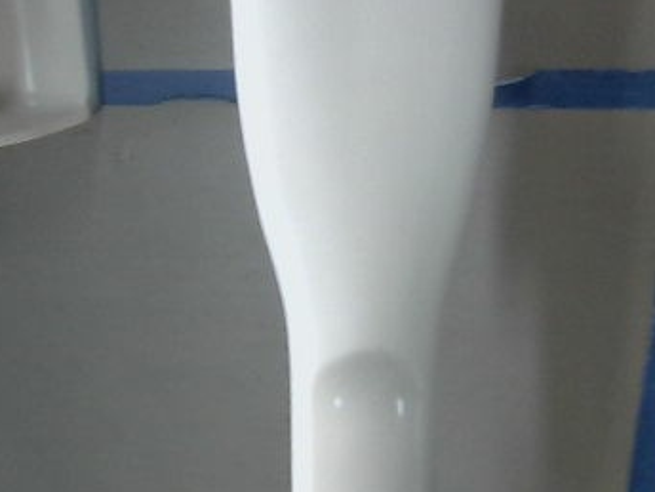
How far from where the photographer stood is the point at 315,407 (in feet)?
0.465

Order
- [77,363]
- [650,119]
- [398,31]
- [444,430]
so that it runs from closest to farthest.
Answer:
[398,31] → [650,119] → [444,430] → [77,363]

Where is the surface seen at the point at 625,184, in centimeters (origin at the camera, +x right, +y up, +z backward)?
(7.7, 1.6, -23.2)

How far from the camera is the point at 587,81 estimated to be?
0.226m

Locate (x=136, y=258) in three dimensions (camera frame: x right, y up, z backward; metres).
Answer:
(-0.059, -0.004, -0.271)

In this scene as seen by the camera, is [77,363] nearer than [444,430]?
No

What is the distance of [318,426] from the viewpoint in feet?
0.462

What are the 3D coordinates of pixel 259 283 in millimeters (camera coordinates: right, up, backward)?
(-20, -11, -264)

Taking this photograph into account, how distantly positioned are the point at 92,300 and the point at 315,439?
15.8cm

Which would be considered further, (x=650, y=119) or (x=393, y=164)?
(x=650, y=119)

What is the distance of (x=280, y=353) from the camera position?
0.888ft

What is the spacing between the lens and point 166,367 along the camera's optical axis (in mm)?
282

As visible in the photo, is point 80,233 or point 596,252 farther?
point 80,233

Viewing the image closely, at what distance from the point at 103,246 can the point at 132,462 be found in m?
0.078

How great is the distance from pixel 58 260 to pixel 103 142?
44 mm

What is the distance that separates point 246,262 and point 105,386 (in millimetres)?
70

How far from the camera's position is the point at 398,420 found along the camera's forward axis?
139 millimetres

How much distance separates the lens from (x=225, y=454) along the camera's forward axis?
287mm

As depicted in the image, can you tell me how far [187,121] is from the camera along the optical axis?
0.253m

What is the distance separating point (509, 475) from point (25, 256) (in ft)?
0.548

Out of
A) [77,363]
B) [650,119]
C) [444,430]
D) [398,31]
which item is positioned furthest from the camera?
[77,363]

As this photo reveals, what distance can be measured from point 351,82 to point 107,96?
0.460 ft

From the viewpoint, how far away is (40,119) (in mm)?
263
